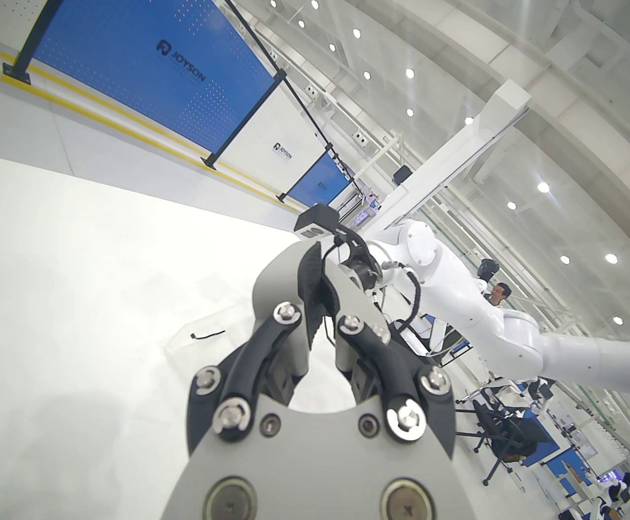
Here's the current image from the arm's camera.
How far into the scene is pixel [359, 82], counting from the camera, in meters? 5.193 meters
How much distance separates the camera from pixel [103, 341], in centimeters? 20.1 centimeters
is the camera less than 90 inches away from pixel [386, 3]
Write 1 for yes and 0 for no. 0
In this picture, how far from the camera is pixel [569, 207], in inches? 147.1 inches
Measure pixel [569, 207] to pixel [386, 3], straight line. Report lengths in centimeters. 464.4 centimeters
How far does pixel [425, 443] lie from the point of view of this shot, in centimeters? 5.2 centimeters
